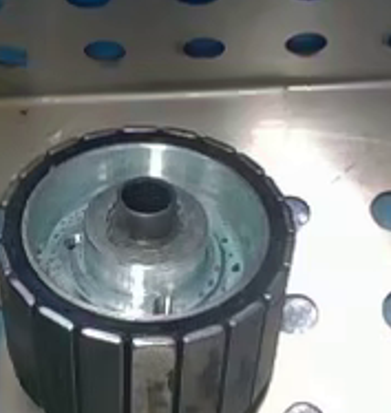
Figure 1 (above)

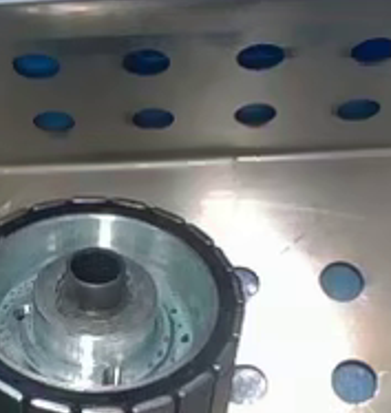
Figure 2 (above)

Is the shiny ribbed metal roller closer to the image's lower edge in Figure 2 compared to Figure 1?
yes
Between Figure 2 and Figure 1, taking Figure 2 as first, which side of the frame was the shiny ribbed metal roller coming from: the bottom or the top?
the bottom
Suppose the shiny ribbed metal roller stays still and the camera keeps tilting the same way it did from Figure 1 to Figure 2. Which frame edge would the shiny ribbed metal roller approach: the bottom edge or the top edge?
the bottom edge
